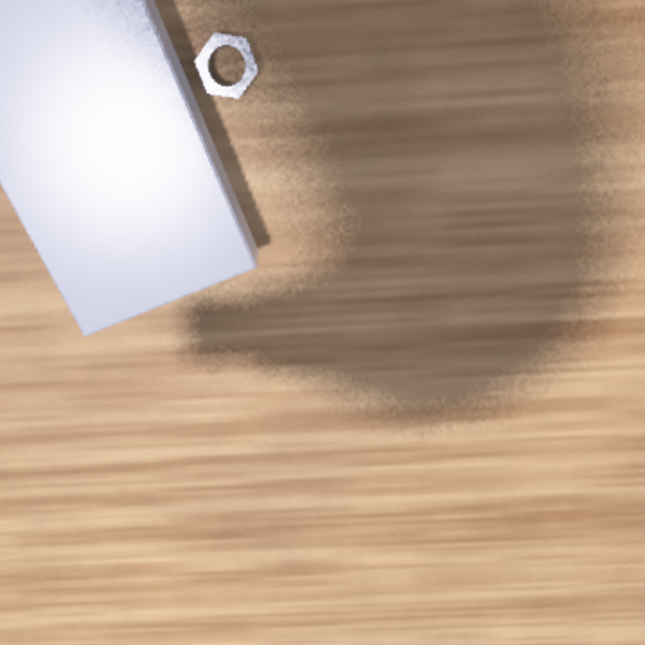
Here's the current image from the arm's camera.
Query: Tell me if pixel column 556, row 541 is farther away than the nut at column 207, row 72. Yes or no?
Result: yes
Query: Which is nearer to the camera, would you say: pixel column 63, row 432 or the box at column 65, row 87? Reply in plain English.
Result: The box at column 65, row 87 is closer to the camera.
Query: Is the gap between the camera and pixel column 444, row 385 smaller than 10 cm? Yes or no?
Result: no
Query: What's the camera's distance to pixel column 221, row 0? Reply in plain English.
Result: Maybe 21.2 cm.
Query: What distance separates pixel column 547, row 329 from the camera? Reply in plain English.
Result: I'd estimate 25.5 cm.
Query: Estimate the true distance between the nut at column 207, row 72 and pixel column 547, row 329. Reply in plain English.
Result: Roughly 14.1 cm.
Query: From this vantage point, how far off is pixel column 212, row 360? Reply in plain English.
Result: It's roughly 24.9 cm from the lens.
Query: Checking: how far is pixel column 239, row 618 from my camera right now? Reply in plain English.
Result: About 29.0 cm.
